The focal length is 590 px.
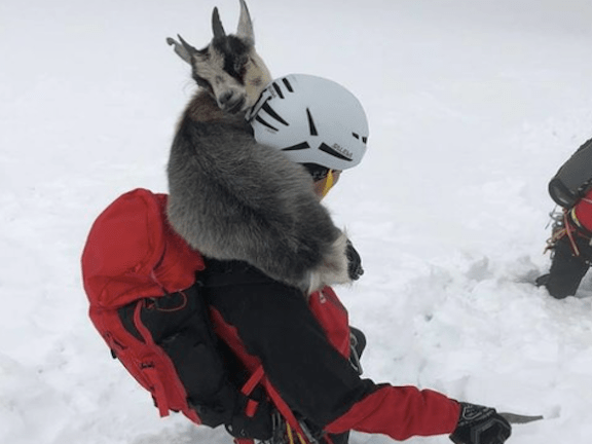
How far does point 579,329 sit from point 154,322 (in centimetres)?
366

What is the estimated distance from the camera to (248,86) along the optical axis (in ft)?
7.61

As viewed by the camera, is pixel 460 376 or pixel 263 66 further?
pixel 460 376

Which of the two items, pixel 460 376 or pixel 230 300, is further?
pixel 460 376

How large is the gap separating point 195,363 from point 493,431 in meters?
1.32

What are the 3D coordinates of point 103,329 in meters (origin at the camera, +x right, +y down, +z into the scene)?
(-0.78, 0.43, 2.40)

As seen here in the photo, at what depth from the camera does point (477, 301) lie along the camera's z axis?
5174 millimetres

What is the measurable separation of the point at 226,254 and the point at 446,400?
115 cm

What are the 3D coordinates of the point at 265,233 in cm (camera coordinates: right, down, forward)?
(-11, 4, 208)

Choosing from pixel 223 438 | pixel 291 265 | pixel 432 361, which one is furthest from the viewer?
pixel 432 361

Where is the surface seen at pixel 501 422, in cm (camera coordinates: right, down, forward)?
(89, 88, 257)

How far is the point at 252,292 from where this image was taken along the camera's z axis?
2.25 metres

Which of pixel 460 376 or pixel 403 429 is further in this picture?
pixel 460 376

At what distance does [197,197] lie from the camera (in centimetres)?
215

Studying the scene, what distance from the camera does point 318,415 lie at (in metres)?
2.25

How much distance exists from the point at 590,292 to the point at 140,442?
14.8ft

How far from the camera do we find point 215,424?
2.55m

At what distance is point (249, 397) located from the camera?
2513mm

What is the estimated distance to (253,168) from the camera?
210 centimetres

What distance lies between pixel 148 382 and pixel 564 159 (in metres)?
9.61

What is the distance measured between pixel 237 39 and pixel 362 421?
1.57 metres

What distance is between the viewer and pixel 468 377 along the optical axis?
13.2 feet

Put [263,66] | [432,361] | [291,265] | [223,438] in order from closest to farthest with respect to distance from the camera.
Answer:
[291,265]
[263,66]
[223,438]
[432,361]
